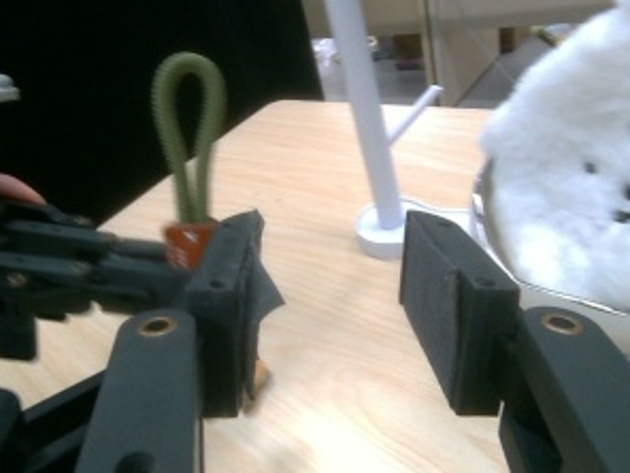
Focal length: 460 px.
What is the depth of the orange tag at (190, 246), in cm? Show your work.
Physical size ~ 1.8 cm
Edge pixels: (190, 224), (190, 267)
Size in pixels = 267 - 224 = 43 px
Distance = focal length * physical size / size in pixels = 460 * 1.8 / 43 = 19.3 cm
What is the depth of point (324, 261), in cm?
37.2
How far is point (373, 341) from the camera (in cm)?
29.6
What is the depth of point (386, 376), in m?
0.275
